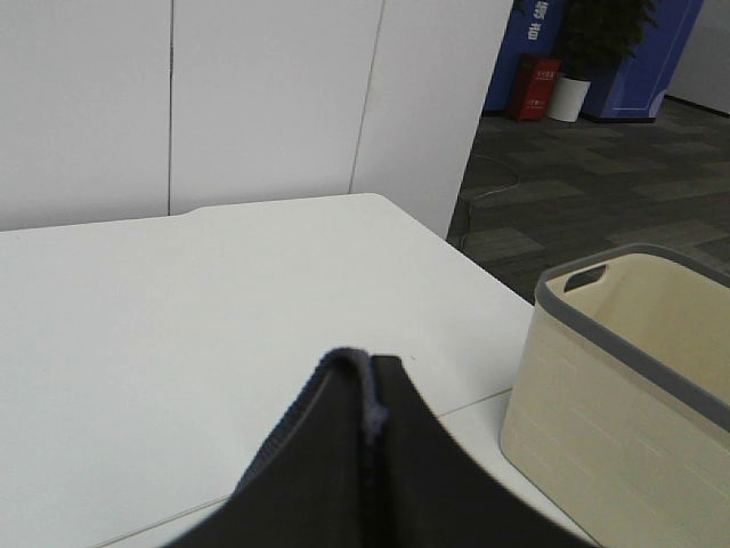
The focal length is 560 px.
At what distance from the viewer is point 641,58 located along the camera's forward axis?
16.743ft

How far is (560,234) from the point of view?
2.973m

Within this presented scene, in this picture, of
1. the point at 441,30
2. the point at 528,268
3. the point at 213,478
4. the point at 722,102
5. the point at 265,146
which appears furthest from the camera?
the point at 722,102

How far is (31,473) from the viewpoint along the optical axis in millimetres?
511

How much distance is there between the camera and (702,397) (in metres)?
0.425

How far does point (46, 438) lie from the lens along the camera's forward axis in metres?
0.546

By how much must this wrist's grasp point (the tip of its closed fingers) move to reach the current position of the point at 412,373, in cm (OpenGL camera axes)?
(6.3, -12.6, -59.1)

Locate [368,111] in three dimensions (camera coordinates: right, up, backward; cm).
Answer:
(1.3, 28.7, -117.3)

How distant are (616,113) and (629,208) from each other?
2.225 meters

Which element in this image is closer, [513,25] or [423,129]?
[423,129]

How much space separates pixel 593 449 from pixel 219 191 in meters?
0.775

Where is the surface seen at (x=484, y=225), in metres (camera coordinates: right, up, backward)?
(0.632, 0.123, -2.929)

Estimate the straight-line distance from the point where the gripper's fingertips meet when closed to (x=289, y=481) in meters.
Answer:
0.049

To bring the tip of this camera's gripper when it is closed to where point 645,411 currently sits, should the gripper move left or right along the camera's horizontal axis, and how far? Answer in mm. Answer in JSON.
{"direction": "right", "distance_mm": 231}

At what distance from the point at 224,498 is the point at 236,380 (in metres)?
0.155

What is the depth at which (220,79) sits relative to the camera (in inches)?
37.63

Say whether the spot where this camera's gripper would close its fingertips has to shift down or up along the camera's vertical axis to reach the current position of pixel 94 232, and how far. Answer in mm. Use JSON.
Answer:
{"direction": "up", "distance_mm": 58}

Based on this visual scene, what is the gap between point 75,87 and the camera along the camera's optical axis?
2.767 ft

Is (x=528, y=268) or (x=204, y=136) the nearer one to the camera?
(x=204, y=136)

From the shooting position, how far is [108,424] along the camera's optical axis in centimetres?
57.2

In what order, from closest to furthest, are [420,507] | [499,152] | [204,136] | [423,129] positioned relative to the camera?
[420,507]
[204,136]
[423,129]
[499,152]

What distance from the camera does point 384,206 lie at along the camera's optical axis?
3.842ft

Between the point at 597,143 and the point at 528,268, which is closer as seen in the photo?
the point at 528,268

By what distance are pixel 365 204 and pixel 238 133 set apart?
0.294 meters

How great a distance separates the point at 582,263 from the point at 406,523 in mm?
577

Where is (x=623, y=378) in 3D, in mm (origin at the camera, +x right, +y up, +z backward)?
(218, -108, -475)

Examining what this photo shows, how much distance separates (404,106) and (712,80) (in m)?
6.022
